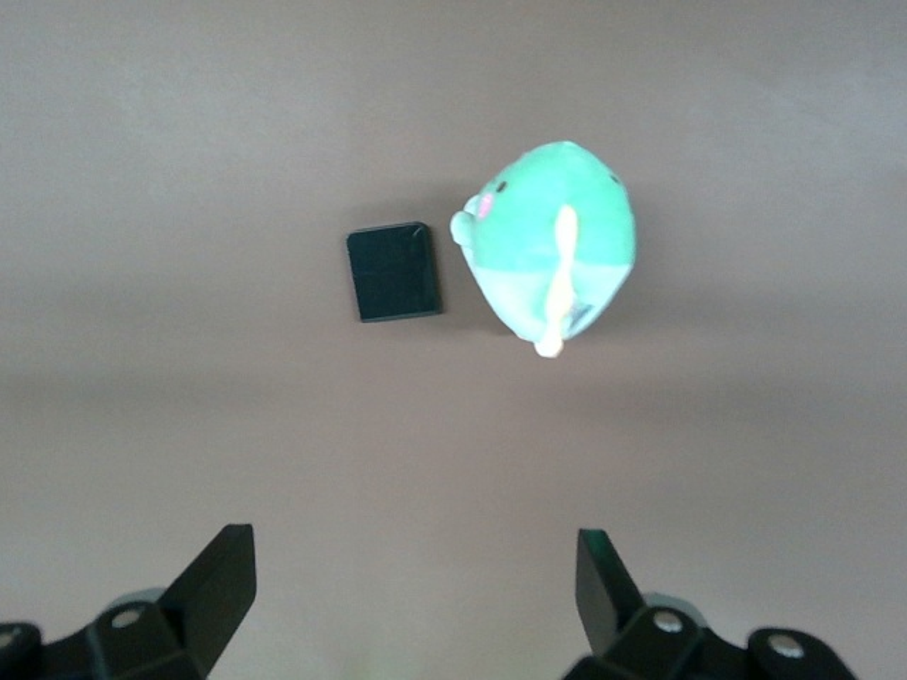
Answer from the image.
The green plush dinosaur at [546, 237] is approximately 10.9cm in width.
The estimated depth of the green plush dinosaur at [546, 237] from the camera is 31.6cm.
